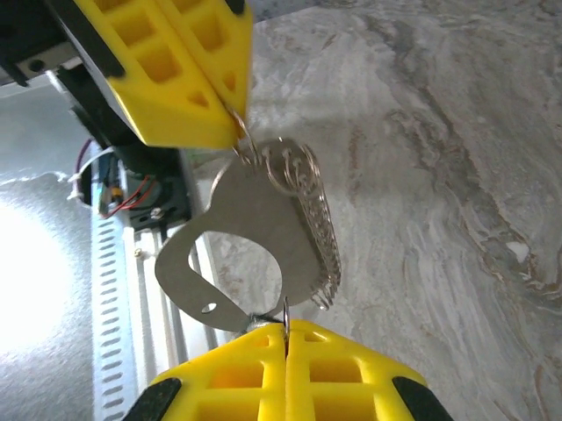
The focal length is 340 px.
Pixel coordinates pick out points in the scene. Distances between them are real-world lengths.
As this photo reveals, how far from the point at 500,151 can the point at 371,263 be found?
212 millimetres

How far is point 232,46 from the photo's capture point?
108 millimetres

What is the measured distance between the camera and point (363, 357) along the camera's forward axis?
0.234 feet

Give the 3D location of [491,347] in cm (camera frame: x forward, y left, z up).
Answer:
(28.9, -17.8, -11.7)

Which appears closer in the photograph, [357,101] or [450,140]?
[450,140]

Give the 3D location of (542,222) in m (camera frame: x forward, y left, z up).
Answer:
(0.343, -0.262, -0.012)

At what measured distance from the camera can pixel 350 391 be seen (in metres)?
0.060

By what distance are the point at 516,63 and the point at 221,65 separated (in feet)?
1.720

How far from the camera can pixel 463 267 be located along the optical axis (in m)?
0.328

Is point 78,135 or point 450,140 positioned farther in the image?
point 78,135

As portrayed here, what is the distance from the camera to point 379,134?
430mm

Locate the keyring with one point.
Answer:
(241, 232)

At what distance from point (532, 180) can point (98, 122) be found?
45.2 cm

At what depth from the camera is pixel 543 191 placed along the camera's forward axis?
0.361 meters

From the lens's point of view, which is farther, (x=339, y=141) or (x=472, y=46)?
(x=472, y=46)

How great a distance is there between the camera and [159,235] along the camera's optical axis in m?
0.388

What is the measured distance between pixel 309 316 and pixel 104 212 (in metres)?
0.265

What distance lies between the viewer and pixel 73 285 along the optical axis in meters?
0.368
